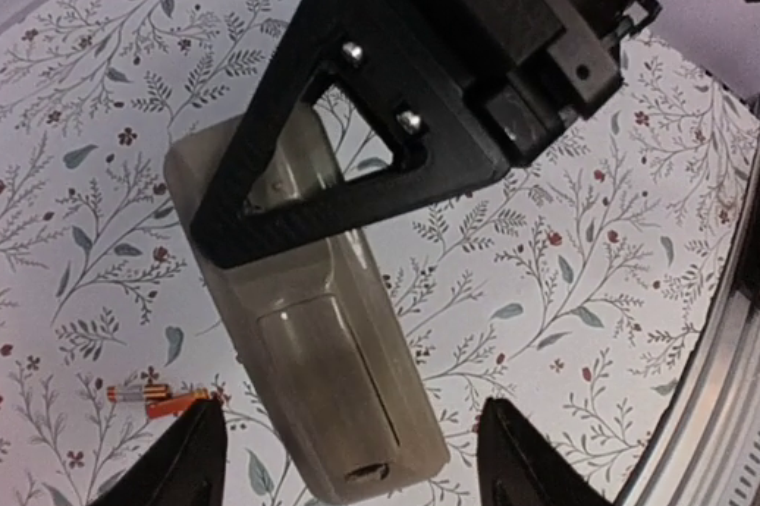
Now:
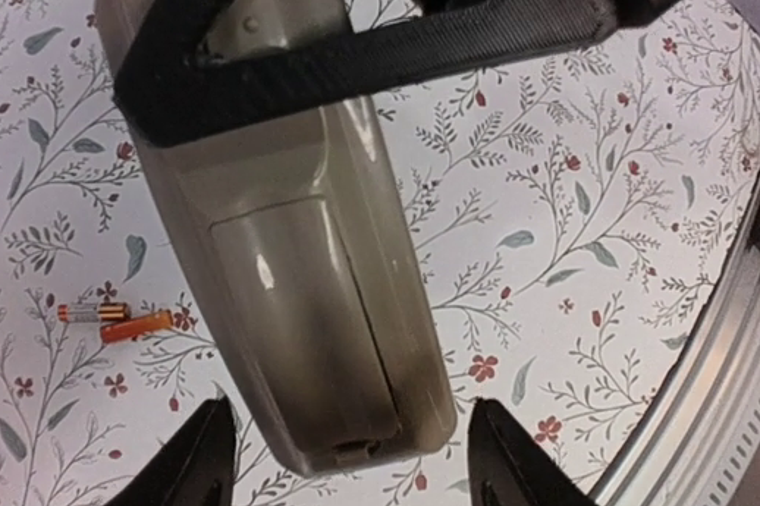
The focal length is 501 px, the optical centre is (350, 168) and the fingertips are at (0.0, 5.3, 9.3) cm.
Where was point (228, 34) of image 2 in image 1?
[262, 192]
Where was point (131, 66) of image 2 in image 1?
[201, 219]
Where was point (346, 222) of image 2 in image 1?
[350, 311]
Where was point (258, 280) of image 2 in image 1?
[294, 357]
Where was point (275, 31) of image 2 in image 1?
[292, 189]
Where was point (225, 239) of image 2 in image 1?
[268, 328]
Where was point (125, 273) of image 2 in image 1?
[166, 359]
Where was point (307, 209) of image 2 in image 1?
[323, 303]
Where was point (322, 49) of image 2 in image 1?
[323, 202]
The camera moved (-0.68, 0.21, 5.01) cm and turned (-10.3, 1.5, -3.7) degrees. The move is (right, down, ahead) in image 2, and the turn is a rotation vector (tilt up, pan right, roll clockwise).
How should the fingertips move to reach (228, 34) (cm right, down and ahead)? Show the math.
Same point in image 1: (262, 192)
Lens distortion: too large to triangulate
Estimated depth ≈ 8.2 cm
Right of the camera = (x - centre x) × depth / focal length = (228 - 350) × 8.2 / 501 = -2.0 cm
Down from the camera = (y - centre y) × depth / focal length = (34 - 168) × 8.2 / 501 = -2.2 cm
Offset = (right, down, depth) - fingertips = (-2.0, -2.2, 8.2) - (0.0, 5.3, 9.3) = (-2.0, -7.5, -1.1) cm
Would the fingertips close on that exact spot? no
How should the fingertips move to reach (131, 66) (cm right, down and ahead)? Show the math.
Same point in image 1: (201, 219)
Lens distortion: too large to triangulate
Estimated depth ≈ 7.8 cm
Right of the camera ≈ -3.7 cm
Down from the camera ≈ -1.7 cm
Offset = (right, down, depth) - fingertips = (-3.7, -1.7, 7.8) - (0.0, 5.3, 9.3) = (-3.7, -7.0, -1.5) cm
Would the fingertips close on that exact spot? no
